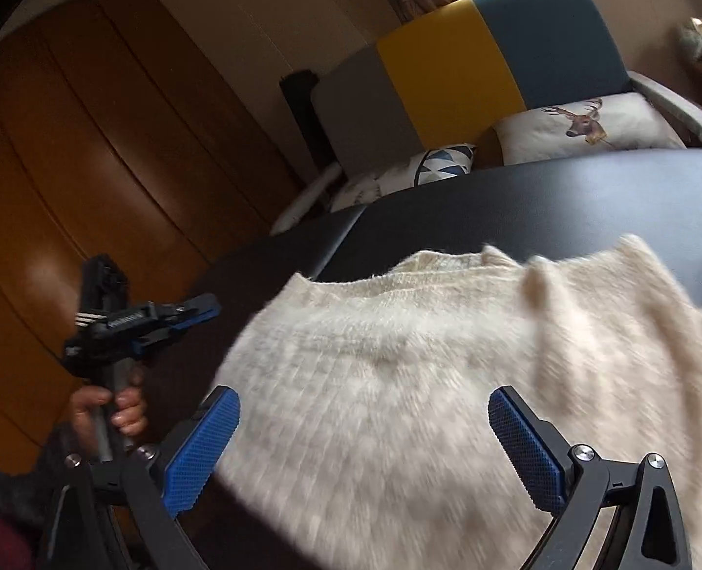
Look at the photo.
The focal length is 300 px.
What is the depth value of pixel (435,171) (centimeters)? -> 75.4
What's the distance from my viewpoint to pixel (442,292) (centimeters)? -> 26.5
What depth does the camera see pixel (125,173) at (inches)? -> 38.3
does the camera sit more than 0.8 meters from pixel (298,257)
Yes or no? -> no
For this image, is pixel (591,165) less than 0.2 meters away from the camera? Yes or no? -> no
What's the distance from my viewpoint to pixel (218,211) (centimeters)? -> 129.4
